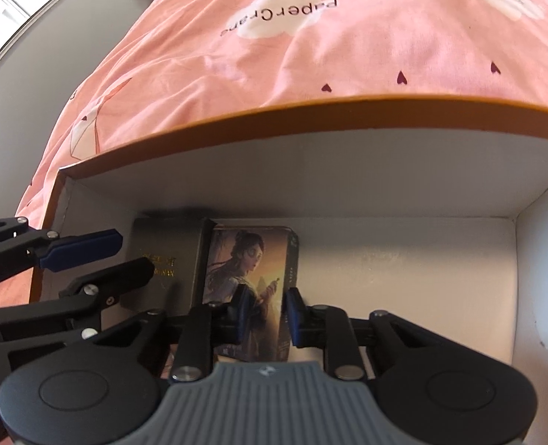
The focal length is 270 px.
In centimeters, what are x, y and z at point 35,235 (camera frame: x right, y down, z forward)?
(-13.0, 0.6, 10.9)

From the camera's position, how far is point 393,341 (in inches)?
2.69

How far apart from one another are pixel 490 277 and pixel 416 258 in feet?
0.183

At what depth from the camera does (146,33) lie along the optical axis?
0.451 meters

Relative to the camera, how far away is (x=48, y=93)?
34.41 inches

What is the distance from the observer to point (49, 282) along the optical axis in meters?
0.129

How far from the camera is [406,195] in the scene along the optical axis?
13.5cm

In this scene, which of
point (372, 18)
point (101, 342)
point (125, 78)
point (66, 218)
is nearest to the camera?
point (101, 342)

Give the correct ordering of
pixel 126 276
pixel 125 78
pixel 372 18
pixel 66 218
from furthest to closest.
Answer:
1. pixel 125 78
2. pixel 372 18
3. pixel 66 218
4. pixel 126 276

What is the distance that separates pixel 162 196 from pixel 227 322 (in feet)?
0.346

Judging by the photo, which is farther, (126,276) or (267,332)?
(267,332)

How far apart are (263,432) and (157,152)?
0.115 m

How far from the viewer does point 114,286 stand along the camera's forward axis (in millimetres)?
117

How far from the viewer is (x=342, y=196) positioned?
0.149 metres

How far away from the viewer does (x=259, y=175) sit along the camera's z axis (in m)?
0.132

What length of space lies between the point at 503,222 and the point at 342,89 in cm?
17.3

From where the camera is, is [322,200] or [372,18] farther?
[372,18]

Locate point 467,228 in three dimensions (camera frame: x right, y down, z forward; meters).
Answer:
(0.125, 0.003, 0.148)

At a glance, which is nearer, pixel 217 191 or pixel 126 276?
pixel 126 276

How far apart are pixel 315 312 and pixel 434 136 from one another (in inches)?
3.05

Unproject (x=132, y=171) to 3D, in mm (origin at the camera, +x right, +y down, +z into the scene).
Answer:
(-76, -28, 134)

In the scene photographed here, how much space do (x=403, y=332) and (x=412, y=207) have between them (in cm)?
9.5

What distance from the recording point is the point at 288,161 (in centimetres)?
11.7
